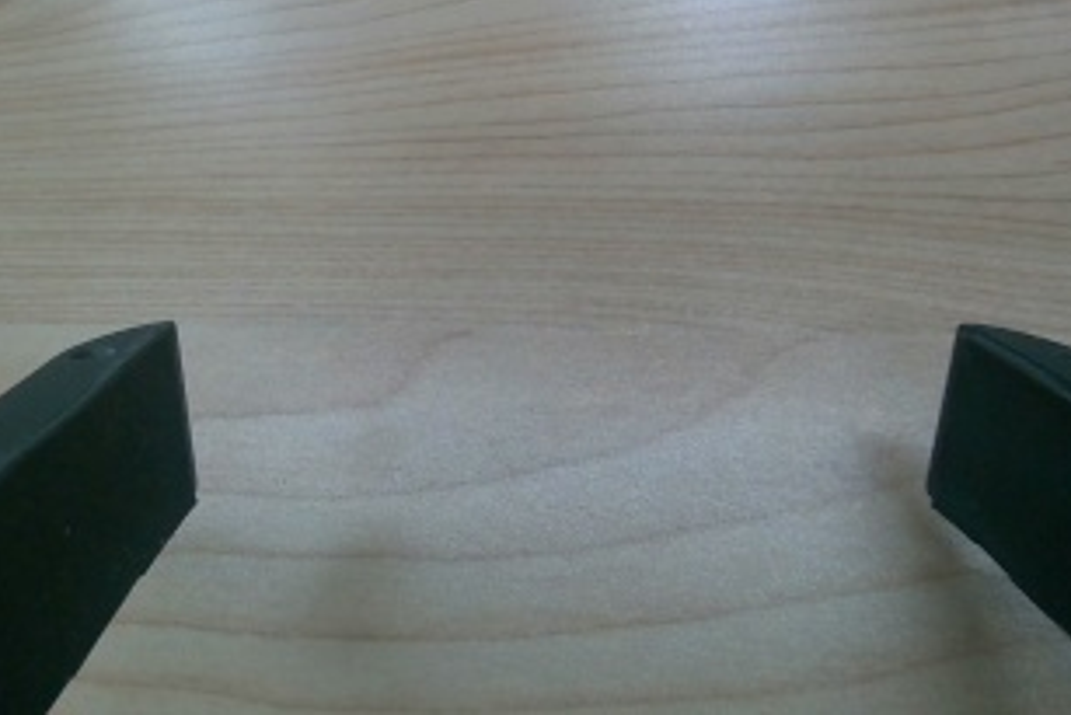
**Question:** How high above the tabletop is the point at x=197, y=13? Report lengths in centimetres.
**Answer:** The point at x=197, y=13 is 0.0 cm above the tabletop.

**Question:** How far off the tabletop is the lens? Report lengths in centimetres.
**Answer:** The camera is 11.1 cm above the tabletop.

